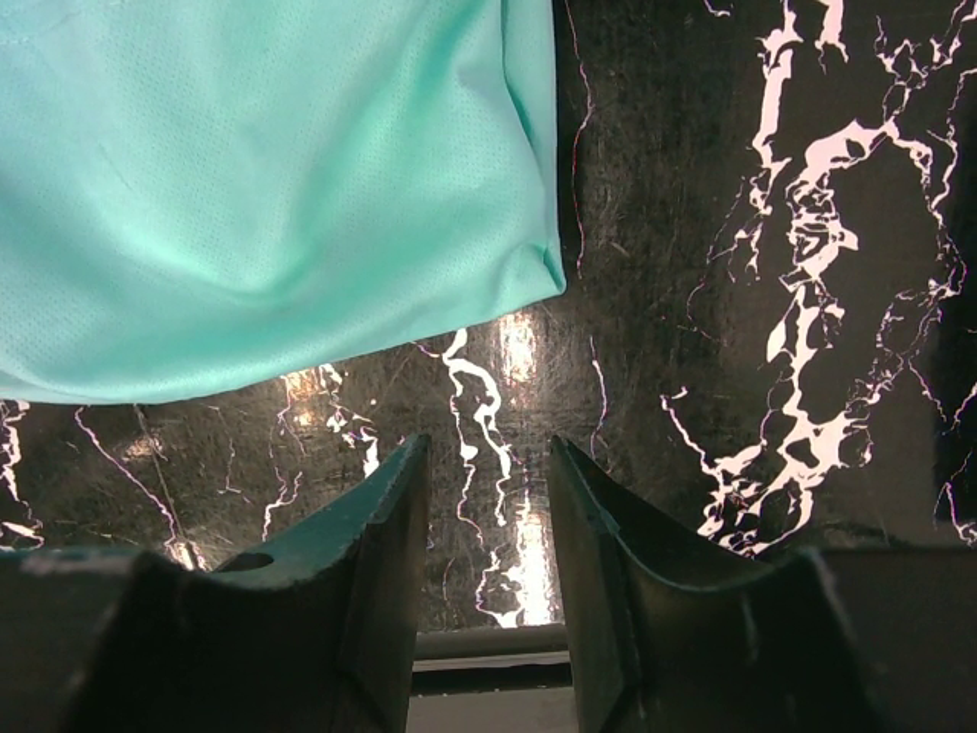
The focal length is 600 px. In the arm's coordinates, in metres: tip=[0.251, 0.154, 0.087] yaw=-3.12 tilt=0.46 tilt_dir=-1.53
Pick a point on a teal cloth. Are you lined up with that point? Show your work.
Teal cloth: pixel (255, 190)
Spot straight below the gripper: (491, 340)
Error right in the picture ≈ -0.066 m
Error up in the picture ≈ 0.058 m
Picture right, in the arm's axes = (cos(yaw), sin(yaw)) = (cos(-3.12), sin(-3.12)) = (-1.000, -0.022)
Picture up, in the arm's axes = (-sin(yaw), cos(yaw)) = (0.022, -1.000)
Move = error right * picture right + error up * picture up = -0.066 * (-1.000, -0.022) + 0.058 * (0.022, -1.000) = (0.067, -0.057) m
Target = tip + move = (0.251, 0.154) + (0.067, -0.057) = (0.318, 0.097) m
Distance to move = sqrt(0.067^2 + (-0.057)^2) = 0.088 m
Lined up (within 0.02 m)? 0.088 >= 0.02, so no
